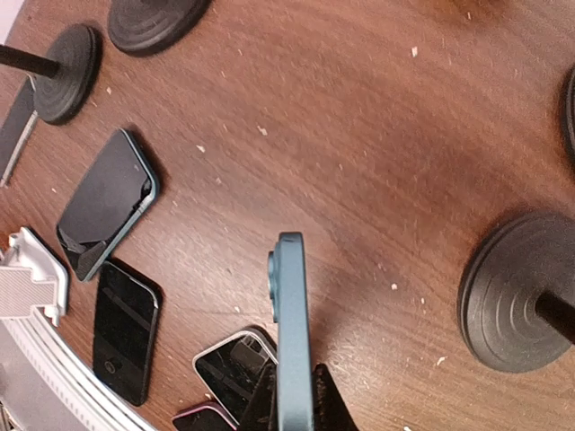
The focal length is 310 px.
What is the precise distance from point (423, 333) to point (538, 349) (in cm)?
8.3

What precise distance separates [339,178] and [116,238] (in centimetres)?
18.3

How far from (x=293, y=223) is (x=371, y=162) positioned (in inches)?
2.42

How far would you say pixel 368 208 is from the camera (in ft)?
0.59

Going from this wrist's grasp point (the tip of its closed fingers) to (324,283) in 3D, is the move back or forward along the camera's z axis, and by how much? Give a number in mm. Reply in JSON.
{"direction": "forward", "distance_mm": 99}

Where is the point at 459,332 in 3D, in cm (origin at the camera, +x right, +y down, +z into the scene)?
(11.1, 7.9, 17.1)

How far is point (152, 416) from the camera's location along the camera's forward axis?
0.25 m

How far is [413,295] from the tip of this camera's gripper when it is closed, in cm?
11.4

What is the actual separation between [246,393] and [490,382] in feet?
0.61

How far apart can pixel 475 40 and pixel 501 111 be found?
51mm

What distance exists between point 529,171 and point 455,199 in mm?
58

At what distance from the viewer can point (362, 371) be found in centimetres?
18.9

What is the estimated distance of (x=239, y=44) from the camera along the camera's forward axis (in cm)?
19.4

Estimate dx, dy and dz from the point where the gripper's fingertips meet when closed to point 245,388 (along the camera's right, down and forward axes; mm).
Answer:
(-37, 79, 113)

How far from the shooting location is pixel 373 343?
18.6 centimetres

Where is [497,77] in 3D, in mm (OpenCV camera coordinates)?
(133, -88, 153)

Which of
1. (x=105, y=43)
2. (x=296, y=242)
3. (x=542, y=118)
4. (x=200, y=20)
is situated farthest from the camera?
(x=105, y=43)

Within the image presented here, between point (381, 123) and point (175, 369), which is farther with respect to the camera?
point (175, 369)

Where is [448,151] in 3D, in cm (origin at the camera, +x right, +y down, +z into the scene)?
(9.5, -3.8, 16.6)

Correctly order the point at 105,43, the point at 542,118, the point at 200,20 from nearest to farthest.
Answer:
the point at 542,118 < the point at 200,20 < the point at 105,43

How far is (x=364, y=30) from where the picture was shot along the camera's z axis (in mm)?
172

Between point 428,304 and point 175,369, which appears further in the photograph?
point 175,369

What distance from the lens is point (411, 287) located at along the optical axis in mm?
178

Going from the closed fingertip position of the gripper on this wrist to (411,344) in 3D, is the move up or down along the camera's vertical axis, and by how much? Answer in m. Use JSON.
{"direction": "down", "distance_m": 0.033}

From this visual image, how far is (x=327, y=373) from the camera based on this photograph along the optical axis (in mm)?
82

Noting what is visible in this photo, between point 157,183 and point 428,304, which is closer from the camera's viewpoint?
point 428,304

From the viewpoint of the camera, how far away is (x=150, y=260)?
0.739ft
